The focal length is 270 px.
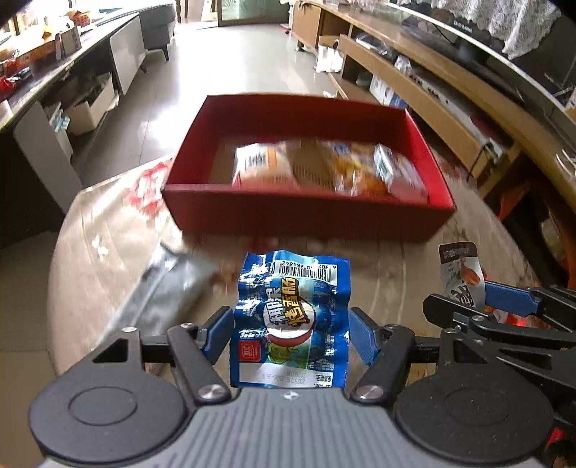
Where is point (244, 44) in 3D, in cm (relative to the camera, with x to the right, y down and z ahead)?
(-31.2, -139.2, 139.8)

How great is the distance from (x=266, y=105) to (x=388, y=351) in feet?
1.098

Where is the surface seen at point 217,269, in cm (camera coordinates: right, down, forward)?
(-7.1, 1.9, 25.4)

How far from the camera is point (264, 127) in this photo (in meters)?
0.346

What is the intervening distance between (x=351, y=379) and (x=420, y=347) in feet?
0.468

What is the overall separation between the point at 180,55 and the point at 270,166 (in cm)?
168.9

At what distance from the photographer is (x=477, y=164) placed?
38.0 cm

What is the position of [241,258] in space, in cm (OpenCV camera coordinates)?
(-4.9, 0.8, 26.3)

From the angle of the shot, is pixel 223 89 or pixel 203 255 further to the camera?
pixel 223 89

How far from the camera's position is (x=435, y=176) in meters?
0.260

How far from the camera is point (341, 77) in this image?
84.2 centimetres

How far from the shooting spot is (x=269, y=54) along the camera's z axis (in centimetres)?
128.3

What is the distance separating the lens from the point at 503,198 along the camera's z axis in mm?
391

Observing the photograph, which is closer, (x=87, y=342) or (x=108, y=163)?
(x=87, y=342)

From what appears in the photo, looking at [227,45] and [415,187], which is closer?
[415,187]

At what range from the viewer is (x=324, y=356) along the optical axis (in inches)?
5.35

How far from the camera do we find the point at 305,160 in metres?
0.330

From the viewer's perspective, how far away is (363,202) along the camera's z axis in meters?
0.226

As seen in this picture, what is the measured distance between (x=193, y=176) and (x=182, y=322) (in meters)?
0.159

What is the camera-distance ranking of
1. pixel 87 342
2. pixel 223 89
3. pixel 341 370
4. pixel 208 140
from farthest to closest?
pixel 223 89, pixel 208 140, pixel 87 342, pixel 341 370

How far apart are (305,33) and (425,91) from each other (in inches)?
41.25

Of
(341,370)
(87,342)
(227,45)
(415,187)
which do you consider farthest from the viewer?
(227,45)

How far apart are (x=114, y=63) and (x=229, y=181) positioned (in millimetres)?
892
